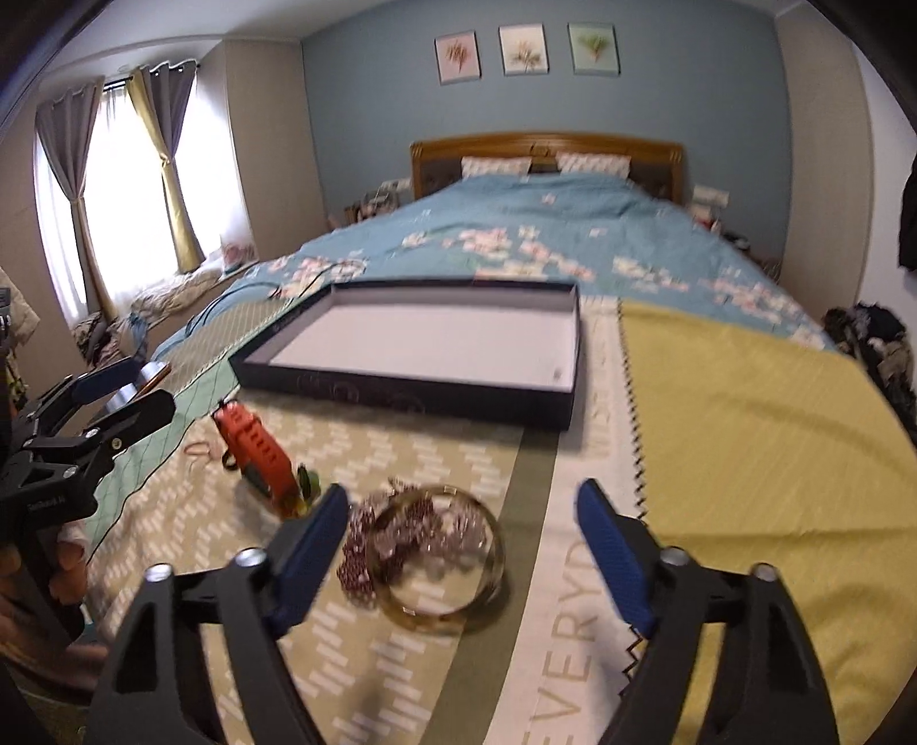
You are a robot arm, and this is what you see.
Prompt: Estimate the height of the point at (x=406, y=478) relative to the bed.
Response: 0.0 centimetres

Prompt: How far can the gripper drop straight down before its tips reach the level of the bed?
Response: 4.4 centimetres

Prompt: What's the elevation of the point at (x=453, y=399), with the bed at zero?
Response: 1.6 centimetres

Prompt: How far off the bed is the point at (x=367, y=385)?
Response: 2.1 centimetres

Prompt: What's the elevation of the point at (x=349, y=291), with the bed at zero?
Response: 1.7 centimetres

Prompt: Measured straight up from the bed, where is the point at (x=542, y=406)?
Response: 1.7 centimetres

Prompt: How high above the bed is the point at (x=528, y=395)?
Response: 2.4 centimetres

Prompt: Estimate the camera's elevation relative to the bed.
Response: 15.2 centimetres

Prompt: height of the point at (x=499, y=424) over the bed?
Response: 0.0 centimetres

